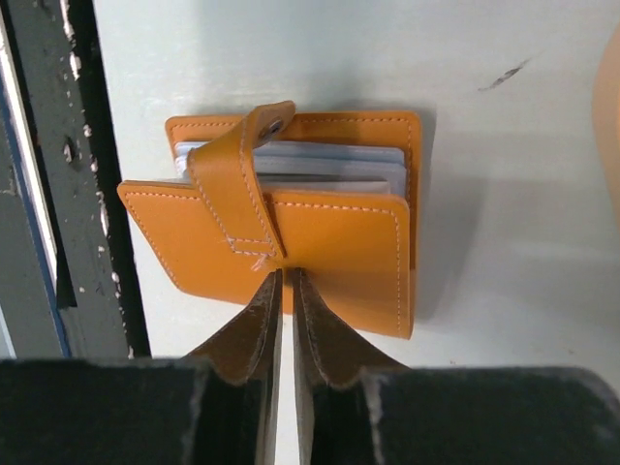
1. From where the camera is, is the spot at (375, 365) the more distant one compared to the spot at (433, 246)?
no
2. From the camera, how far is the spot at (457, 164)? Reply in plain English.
The spot at (457, 164) appears at a camera distance of 14.3cm.
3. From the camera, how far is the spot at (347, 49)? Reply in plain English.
The depth at the spot at (347, 49) is 14.4cm.
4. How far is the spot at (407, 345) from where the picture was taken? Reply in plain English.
The camera is separated from the spot at (407, 345) by 17.2cm.
